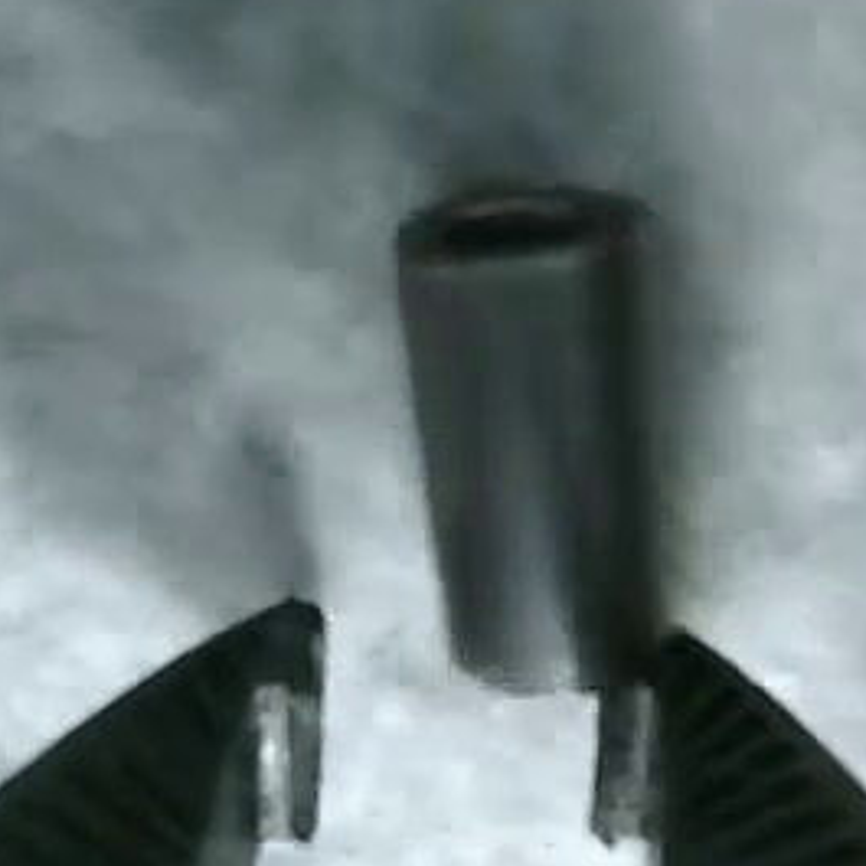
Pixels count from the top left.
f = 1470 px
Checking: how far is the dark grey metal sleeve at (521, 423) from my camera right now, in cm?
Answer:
Approximately 10.1 centimeters.
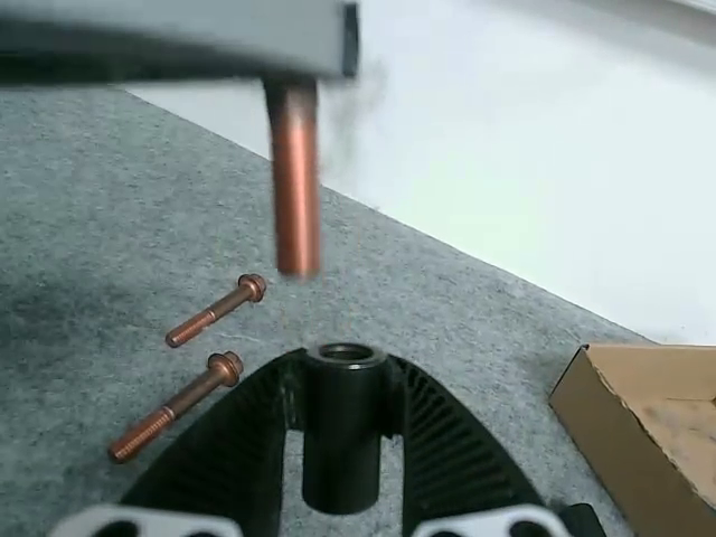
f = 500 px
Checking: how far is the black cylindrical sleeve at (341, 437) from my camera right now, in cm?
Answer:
Approximately 11.4 centimeters.
